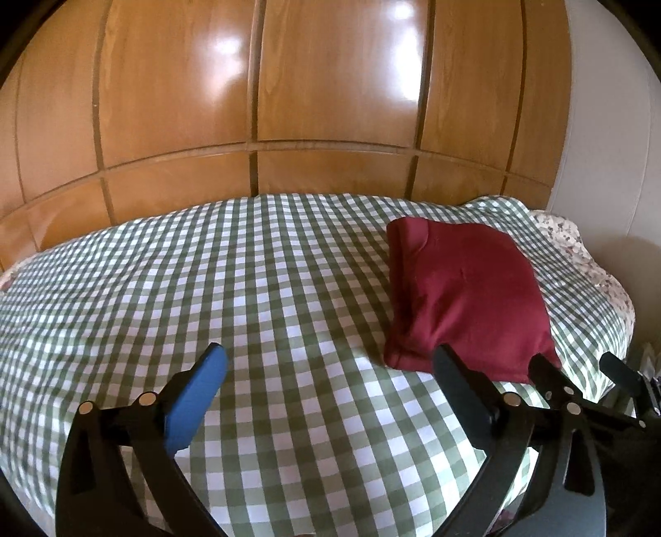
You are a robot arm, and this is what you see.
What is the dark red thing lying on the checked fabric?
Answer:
A folded piece of cloth.
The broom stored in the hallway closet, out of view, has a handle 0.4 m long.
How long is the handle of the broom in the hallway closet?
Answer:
The broom's handle is 0.4 m long.
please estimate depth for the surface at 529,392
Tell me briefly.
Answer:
Estimated at 20.1 centimeters.
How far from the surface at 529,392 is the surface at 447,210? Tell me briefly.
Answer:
Close to 47.5 centimeters.
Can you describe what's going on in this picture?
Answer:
A dark red folded cloth lies on a surface covered with green-and-white checked fabric, in front of glossy brown paneling. Two black grippers reach in from the bottom corners, and the one on the right is close to the red cloth.
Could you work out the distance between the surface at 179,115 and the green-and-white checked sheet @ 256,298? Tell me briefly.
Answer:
Roughly 44.5 centimeters in a straight line.
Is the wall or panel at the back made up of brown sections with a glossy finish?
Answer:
Yes, it is.
